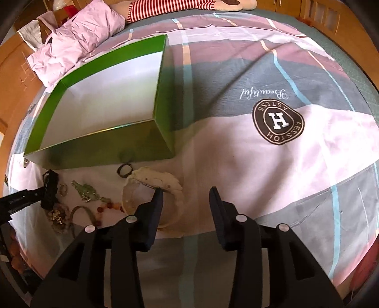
(1) Can you tell how much farther the camera is from the empty green box at pixel (106, 142) than from the spot at pixel (275, 232)? A rough figure will do.
Solution: Approximately 62 mm.
(2) From where the camera sits, does the bedspread at pixel (272, 165) lie nearer than the spot at pixel (171, 279)? Yes or no?
Solution: No.
(3) The spot at pixel (304, 191) and the spot at pixel (185, 91): which is further from the camera?
Solution: The spot at pixel (185, 91).
(4) Work out how far the spot at pixel (103, 142) is from the camera's viewpoint. A rough figure will do.
Solution: Approximately 128 mm.
(5) What distance separates the spot at pixel (65, 145) from the camera? A rough figure will do.
Solution: Approximately 121 mm.
(6) I want to know how far the spot at pixel (243, 130) is from the camera. A rough figure will do.
Solution: Approximately 173 mm.
